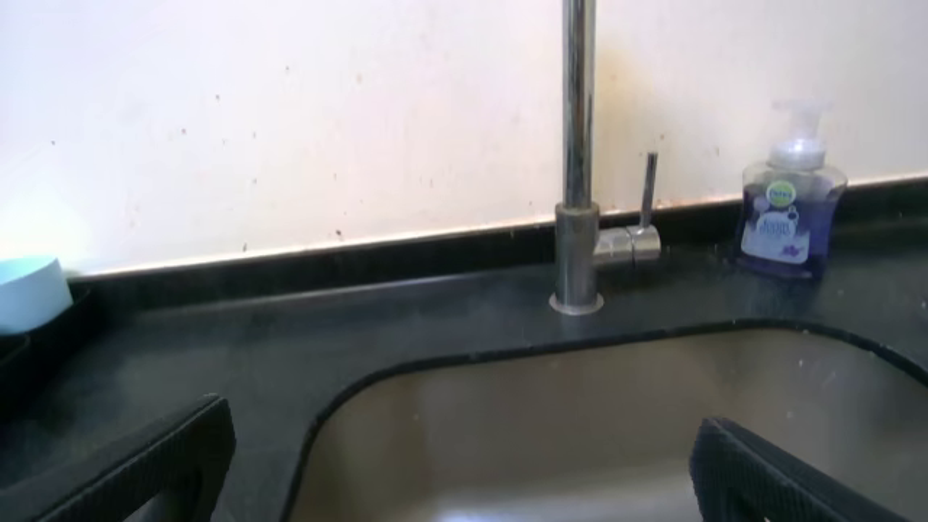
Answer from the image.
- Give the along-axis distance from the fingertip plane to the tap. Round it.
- 30cm.
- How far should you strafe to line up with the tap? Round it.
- 11cm to the right.
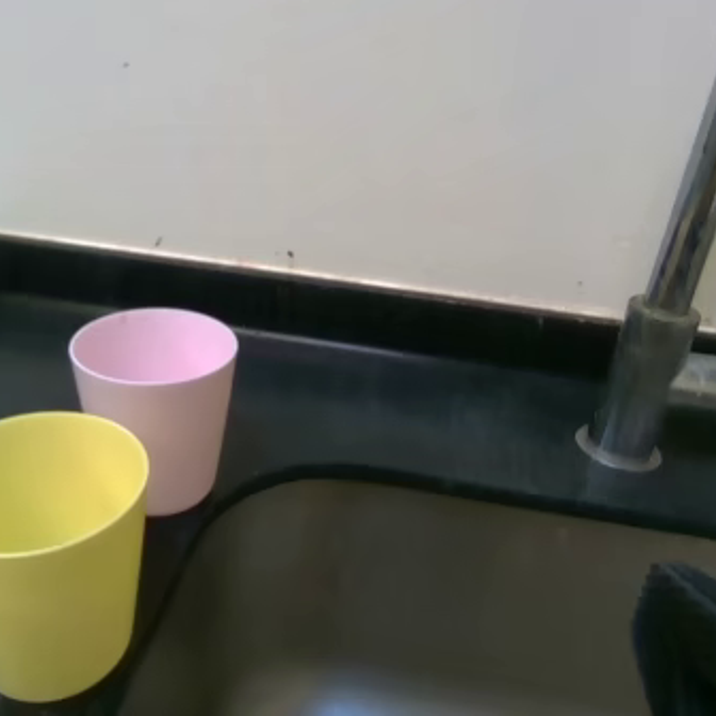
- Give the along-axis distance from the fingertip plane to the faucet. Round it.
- 26cm.
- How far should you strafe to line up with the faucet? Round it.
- 20cm to the right.
